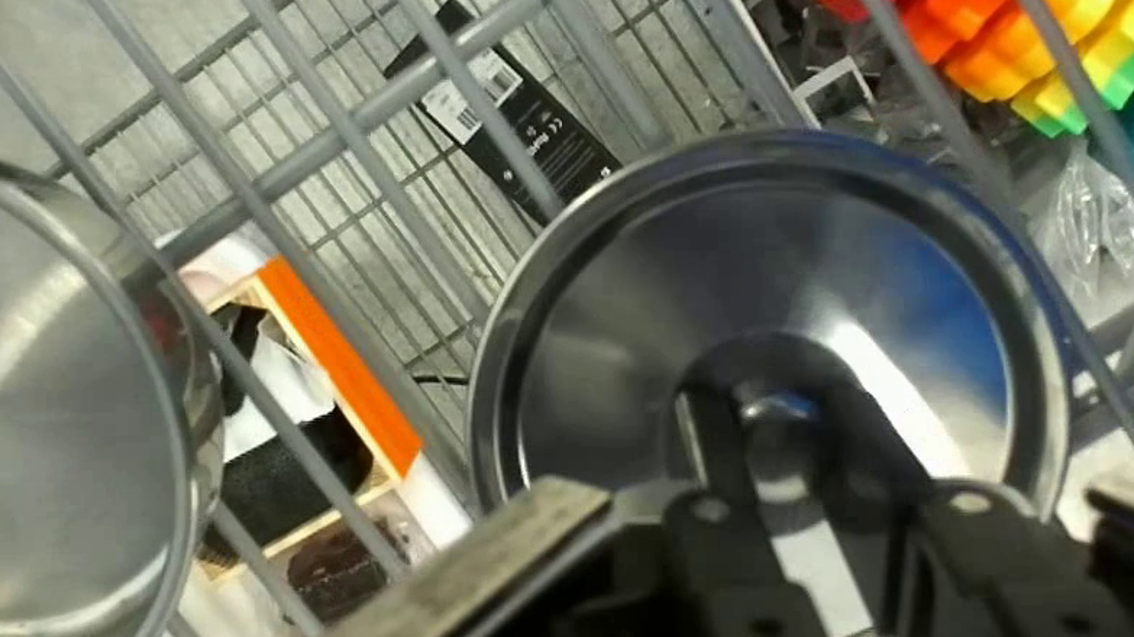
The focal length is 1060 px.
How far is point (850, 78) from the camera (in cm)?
63.5
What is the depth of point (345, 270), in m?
0.807
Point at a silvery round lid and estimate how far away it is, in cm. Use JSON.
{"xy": [772, 255], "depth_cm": 17.9}
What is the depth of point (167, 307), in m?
0.162
